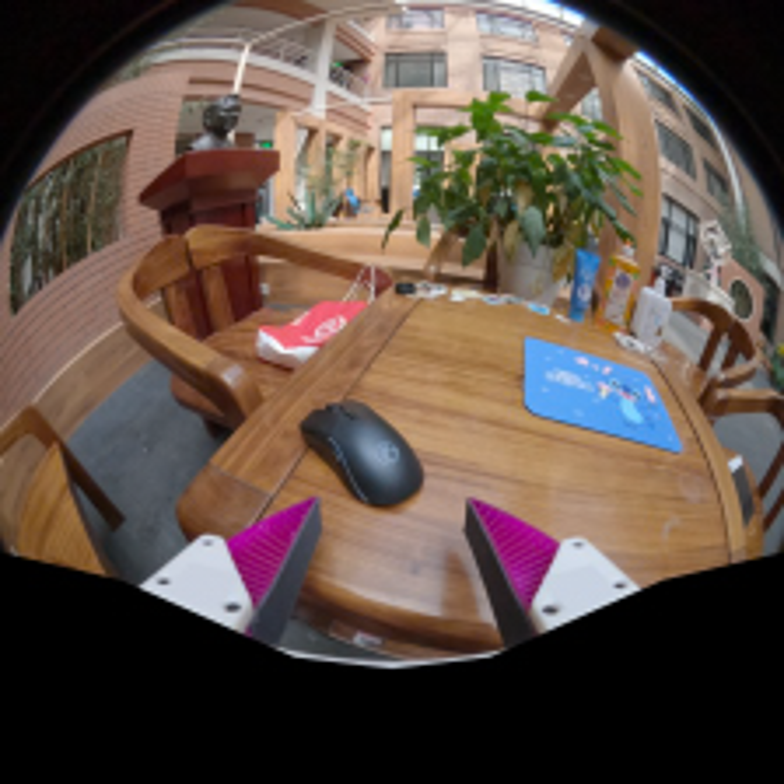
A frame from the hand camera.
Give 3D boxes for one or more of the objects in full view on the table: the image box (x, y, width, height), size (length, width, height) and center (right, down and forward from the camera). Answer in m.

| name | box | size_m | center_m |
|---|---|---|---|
| black computer mouse | [301, 399, 123, 109] | [0.110, 0.056, 0.031] | [-0.027, 0.049, 0.251] |

